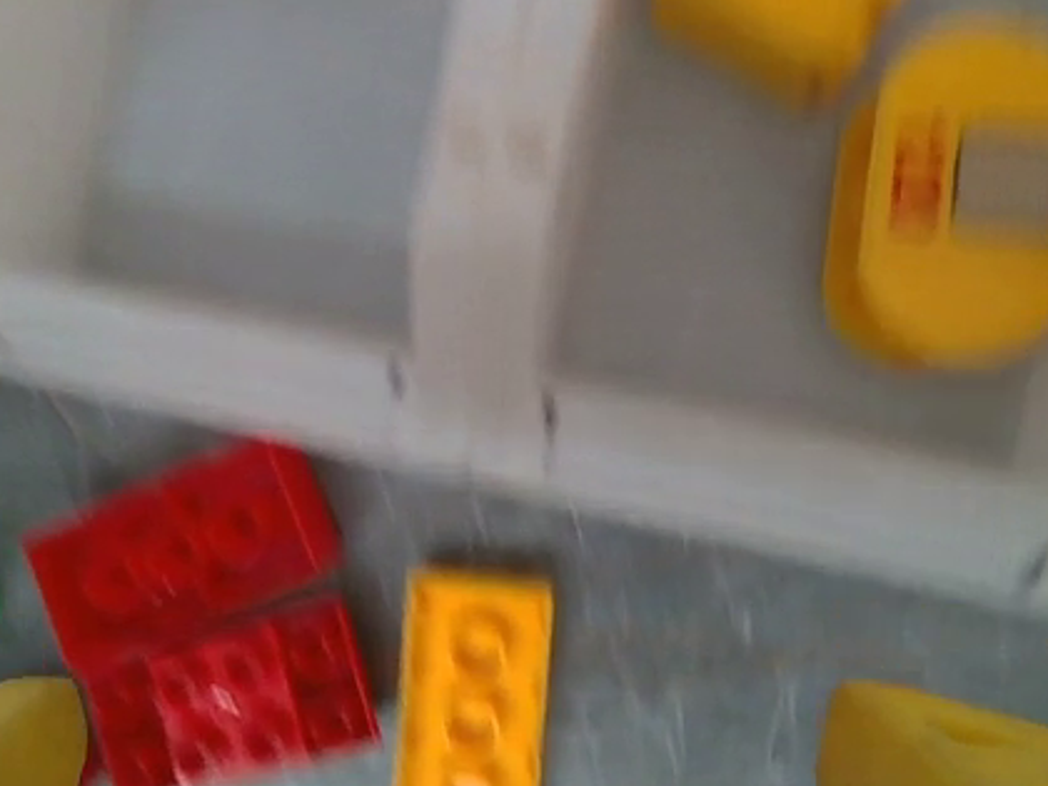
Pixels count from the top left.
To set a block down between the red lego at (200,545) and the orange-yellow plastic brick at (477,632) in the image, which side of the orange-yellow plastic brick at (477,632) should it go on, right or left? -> left
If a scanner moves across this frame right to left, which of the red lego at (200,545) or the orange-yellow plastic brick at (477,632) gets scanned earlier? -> the orange-yellow plastic brick
